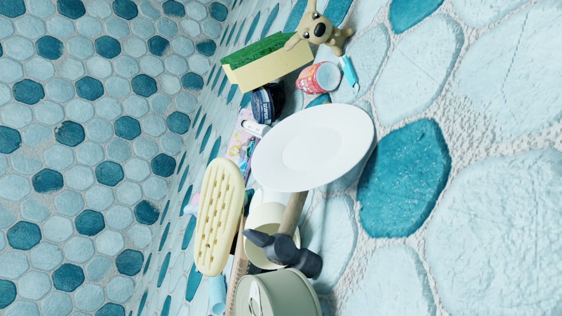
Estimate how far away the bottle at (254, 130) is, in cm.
109.7
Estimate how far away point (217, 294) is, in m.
0.95
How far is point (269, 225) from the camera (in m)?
0.67
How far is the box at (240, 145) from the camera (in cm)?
118.4
